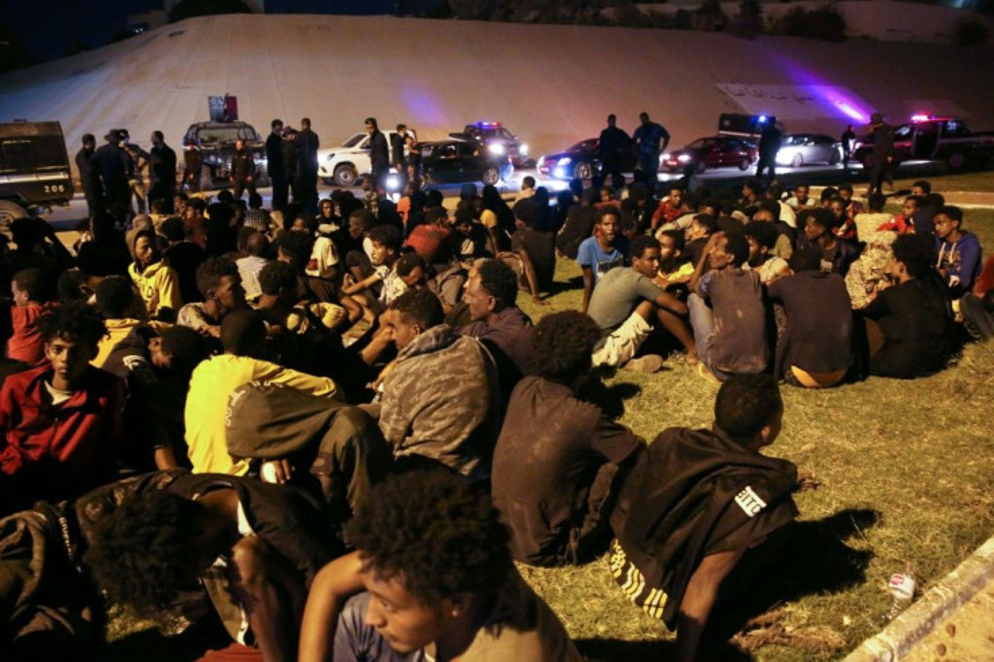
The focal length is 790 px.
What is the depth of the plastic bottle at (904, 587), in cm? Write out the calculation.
Endpoints: (910, 562), (890, 619)
Physical size ≈ 31.3 cm
Apparent size = √((910 − 890)² + (619 − 562)²) = 60 px
Depth = focal length × physical size / apparent size = 790 × 31.3 / 60 = 412.1 cm
